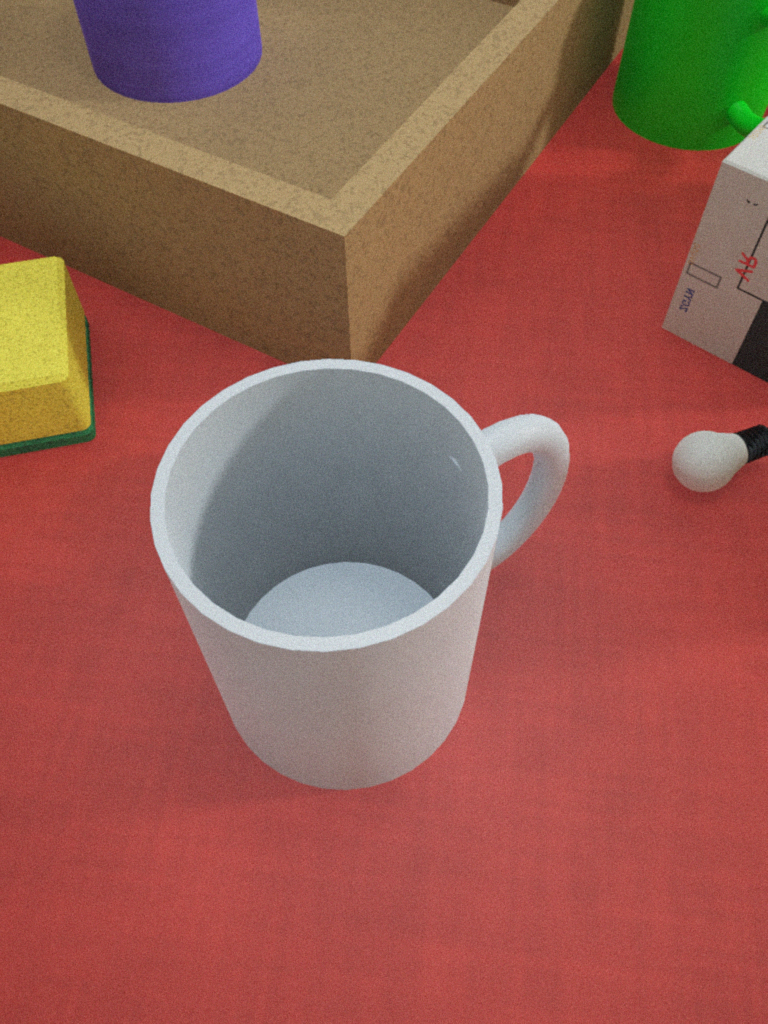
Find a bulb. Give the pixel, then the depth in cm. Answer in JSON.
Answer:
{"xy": [717, 456], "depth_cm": 29.3}

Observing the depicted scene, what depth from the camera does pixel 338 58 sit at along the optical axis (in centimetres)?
45.9

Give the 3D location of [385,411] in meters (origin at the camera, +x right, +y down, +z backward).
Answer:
(0.000, -0.026, -0.220)

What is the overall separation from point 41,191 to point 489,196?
7.34 inches

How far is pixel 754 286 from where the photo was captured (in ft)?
1.02

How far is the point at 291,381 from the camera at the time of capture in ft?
0.69

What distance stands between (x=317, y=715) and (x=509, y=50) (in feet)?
0.88

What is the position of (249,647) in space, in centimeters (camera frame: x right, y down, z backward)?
(-2.7, 2.8, -17.6)

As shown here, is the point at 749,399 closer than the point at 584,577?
No

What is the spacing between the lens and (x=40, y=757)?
0.26m

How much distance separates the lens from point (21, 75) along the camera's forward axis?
45.2cm

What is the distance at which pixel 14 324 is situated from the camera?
1.006ft

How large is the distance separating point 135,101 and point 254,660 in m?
0.37

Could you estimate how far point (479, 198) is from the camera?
36.9 cm

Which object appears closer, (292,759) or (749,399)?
(292,759)

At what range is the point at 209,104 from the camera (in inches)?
17.20

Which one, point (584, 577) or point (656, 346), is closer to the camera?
point (584, 577)
